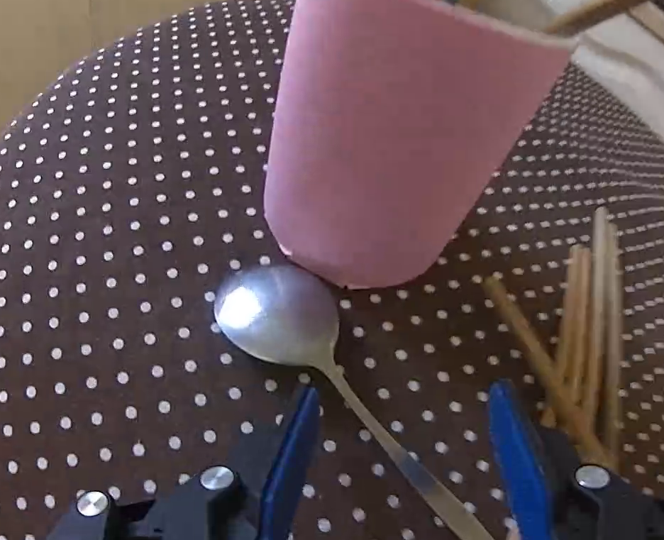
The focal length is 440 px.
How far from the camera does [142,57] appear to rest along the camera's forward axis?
21.8cm

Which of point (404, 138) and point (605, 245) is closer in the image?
point (404, 138)

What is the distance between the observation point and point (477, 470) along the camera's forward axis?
0.13 meters

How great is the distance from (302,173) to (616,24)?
2.143 ft

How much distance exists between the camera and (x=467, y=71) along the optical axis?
0.284ft

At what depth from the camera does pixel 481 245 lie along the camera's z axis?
7.39 inches

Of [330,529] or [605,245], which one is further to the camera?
[605,245]

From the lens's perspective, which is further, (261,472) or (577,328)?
(577,328)

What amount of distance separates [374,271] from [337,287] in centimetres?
1.6

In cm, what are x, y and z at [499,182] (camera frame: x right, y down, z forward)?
(8.7, -4.7, 21.6)

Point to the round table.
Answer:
(44, 264)

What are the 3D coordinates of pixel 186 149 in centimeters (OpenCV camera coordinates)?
(-6.7, -5.4, 18.5)

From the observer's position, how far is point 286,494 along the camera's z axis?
79 millimetres

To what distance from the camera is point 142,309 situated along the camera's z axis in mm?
144

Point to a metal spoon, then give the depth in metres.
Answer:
(285, 313), 0.139 metres

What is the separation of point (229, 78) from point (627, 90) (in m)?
0.62

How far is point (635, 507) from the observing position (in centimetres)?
5.5

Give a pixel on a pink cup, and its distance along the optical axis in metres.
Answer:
(391, 143), 0.108 metres

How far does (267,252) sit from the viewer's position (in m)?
0.17

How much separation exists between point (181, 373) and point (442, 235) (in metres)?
0.10
